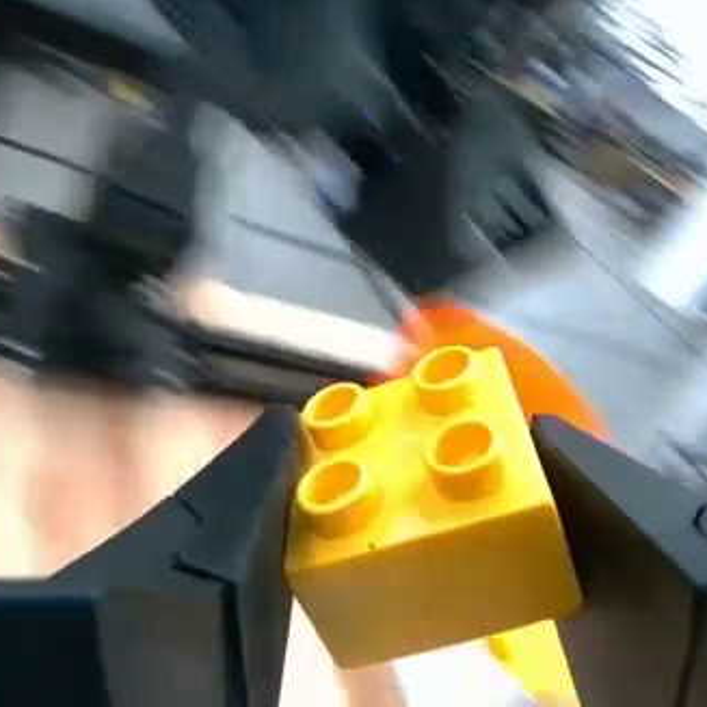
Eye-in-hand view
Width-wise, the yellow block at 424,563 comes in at 30mm.
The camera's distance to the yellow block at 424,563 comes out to 78mm.
